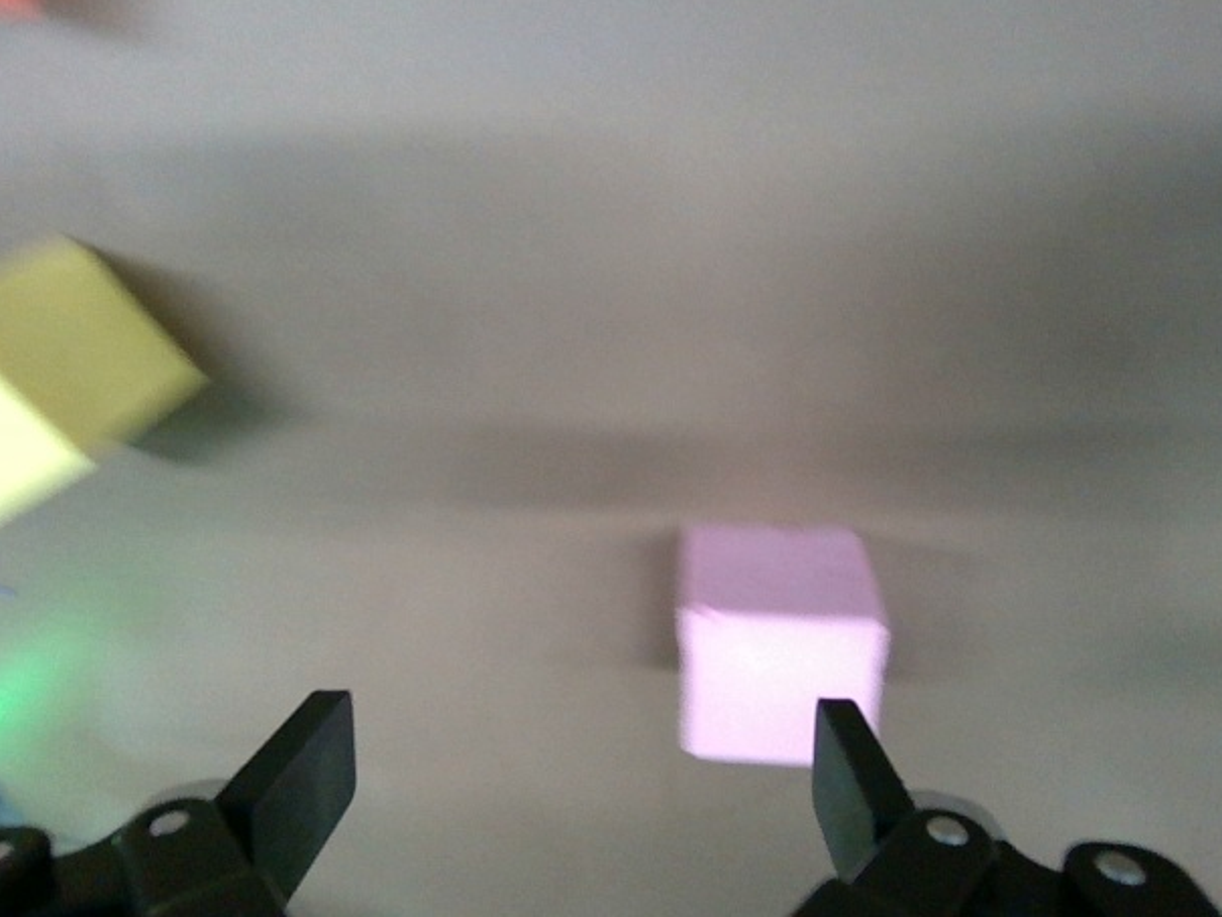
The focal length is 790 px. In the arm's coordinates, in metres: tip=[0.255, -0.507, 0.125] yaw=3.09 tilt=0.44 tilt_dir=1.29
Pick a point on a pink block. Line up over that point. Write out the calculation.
Pink block: at (782, 625)
Where the gripper would land: (643, 429)
Offset right in the picture ≈ 0.049 m
Offset up in the picture ≈ -0.037 m
Picture right, in the arm's axes = (cos(yaw), sin(yaw)) = (cos(3.09), sin(3.09)) = (-0.999, 0.052)
Picture up, in the arm's axes = (-sin(yaw), cos(yaw)) = (-0.052, -0.999)
Move = offset right * picture right + offset up * picture up = 0.049 * (-0.999, 0.052) + (-0.037) * (-0.052, -0.999) = (-0.047, 0.040) m
Goal = tip + move = (0.255, -0.507) + (-0.047, 0.040) = (0.208, -0.467) m
Distance to move = sqrt((-0.047)^2 + 0.040^2) = 0.062 m
Lined up already (within 0.02 m)? 0.062 >= 0.02, so no
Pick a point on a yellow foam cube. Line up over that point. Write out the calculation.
Yellow foam cube: at (83, 370)
Where the gripper would land: (643, 429)
Offset right in the picture ≈ -0.181 m
Offset up in the picture ≈ 0.034 m
Picture right, in the arm's axes = (cos(yaw), sin(yaw)) = (cos(3.09), sin(3.09)) = (-0.999, 0.052)
Picture up, in the arm's axes = (-sin(yaw), cos(yaw)) = (-0.052, -0.999)
Move = offset right * picture right + offset up * picture up = -0.181 * (-0.999, 0.052) + 0.034 * (-0.052, -0.999) = (0.179, -0.043) m
Goal = tip + move = (0.255, -0.507) + (0.179, -0.043) = (0.434, -0.550) m
Distance to move = sqrt(0.179^2 + (-0.043)^2) = 0.184 m
Lined up already (within 0.02 m)? 0.184 >= 0.02, so no
